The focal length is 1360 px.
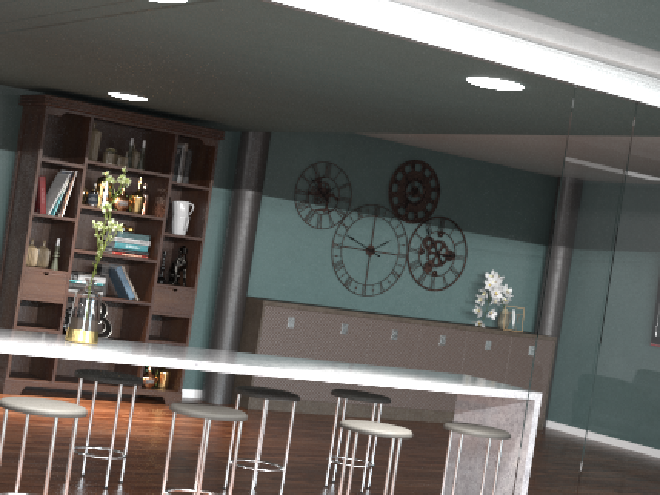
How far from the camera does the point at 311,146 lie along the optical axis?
35.3ft

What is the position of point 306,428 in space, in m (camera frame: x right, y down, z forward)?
(-0.16, 1.27, 9.55)

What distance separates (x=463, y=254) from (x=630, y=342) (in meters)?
7.01

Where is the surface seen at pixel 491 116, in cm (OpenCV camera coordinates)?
(81, -66, 686)

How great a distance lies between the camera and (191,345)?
10.3 m

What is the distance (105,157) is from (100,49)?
284 centimetres

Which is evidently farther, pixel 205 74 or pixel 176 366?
pixel 205 74

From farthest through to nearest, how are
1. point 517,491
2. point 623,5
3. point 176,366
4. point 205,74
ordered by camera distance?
point 205,74, point 176,366, point 517,491, point 623,5

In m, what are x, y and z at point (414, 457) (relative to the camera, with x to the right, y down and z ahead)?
(0.55, 1.37, 8.85)

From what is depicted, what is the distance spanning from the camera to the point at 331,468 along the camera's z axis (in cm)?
788

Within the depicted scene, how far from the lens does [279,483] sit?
23.3ft

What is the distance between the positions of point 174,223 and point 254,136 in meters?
0.95

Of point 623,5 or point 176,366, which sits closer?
point 623,5

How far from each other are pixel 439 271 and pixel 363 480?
4.55 meters

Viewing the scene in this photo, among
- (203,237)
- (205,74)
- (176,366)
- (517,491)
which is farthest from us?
(203,237)

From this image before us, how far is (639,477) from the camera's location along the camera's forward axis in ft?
15.5

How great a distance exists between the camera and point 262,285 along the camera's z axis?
10600 mm

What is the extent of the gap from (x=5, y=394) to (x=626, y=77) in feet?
18.7

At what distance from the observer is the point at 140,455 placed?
24.1 ft

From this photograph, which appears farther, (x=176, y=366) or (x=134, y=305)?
(x=134, y=305)

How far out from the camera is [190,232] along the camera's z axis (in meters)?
9.89

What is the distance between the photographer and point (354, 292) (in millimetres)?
11047

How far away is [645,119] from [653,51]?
25cm
